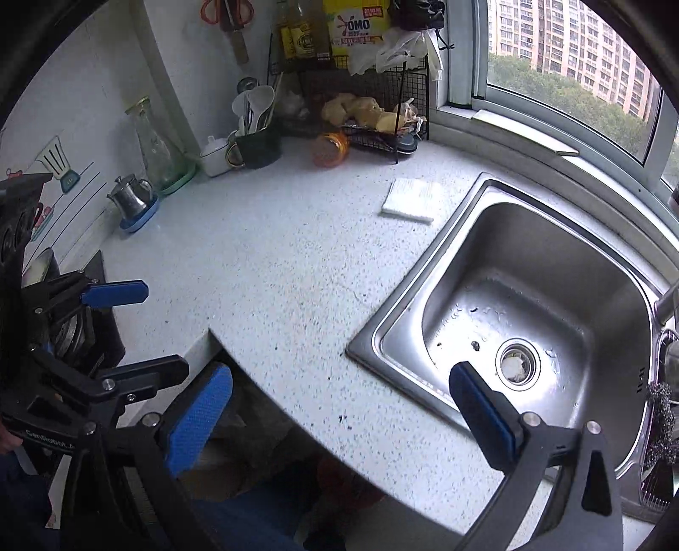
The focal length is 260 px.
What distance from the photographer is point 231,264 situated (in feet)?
1.111

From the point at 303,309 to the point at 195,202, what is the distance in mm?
383

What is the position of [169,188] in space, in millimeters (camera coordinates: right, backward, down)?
(-426, -504, -251)

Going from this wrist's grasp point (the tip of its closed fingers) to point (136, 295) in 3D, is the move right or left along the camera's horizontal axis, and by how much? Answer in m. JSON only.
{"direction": "left", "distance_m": 0.159}

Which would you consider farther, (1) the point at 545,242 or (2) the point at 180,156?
(2) the point at 180,156

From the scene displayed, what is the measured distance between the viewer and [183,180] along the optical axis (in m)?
0.519

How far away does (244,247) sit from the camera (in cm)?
35.5

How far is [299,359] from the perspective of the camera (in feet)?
0.825

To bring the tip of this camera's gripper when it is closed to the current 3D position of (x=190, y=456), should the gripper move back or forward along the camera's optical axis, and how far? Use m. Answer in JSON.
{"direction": "back", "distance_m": 0.066}

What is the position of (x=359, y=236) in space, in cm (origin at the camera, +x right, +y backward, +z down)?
(2.3, -33.4, -6.9)

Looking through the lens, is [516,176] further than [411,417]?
Yes

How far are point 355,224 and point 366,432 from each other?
0.854 feet

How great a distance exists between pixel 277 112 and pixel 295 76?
114 millimetres

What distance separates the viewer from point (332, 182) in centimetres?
41.5

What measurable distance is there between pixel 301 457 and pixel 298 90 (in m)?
1.186

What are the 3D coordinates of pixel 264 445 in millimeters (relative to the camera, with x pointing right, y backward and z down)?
(-258, -730, 526)

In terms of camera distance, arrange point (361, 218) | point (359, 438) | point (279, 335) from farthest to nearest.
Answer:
1. point (361, 218)
2. point (279, 335)
3. point (359, 438)

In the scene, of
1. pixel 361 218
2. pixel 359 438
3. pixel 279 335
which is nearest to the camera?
pixel 359 438

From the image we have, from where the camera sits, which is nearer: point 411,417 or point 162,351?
point 411,417

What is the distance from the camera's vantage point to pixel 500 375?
38.5 centimetres

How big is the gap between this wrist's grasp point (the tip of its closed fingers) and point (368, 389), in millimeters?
114

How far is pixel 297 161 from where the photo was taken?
18.94 inches

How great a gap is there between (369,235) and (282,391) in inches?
8.57

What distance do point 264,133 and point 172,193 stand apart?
0.290 m

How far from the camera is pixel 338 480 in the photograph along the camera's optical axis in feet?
2.113

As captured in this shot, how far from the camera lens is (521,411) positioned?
336mm

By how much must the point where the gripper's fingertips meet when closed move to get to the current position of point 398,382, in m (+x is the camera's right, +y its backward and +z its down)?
(0.051, -0.093, 0.049)
